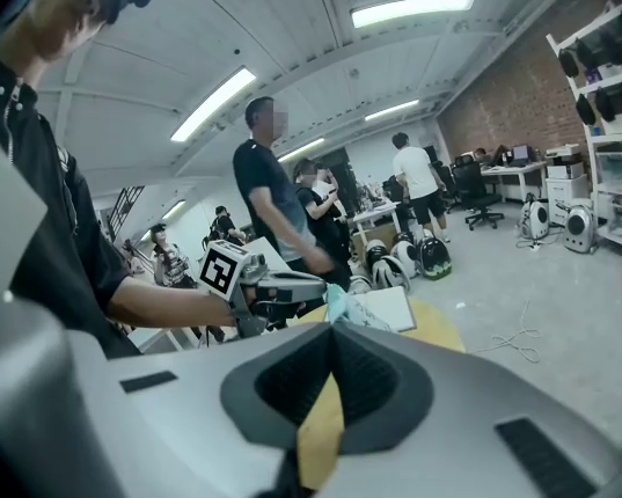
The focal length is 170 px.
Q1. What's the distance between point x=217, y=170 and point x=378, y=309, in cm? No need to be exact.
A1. Roughly 474 centimetres

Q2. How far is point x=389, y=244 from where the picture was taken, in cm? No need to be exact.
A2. Roughly 230 centimetres

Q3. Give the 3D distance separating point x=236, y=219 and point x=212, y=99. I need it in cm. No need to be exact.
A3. Roughly 301 centimetres

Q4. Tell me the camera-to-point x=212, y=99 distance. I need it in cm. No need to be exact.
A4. Roughly 128 centimetres

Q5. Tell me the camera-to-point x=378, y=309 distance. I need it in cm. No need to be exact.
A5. Roughly 53 centimetres

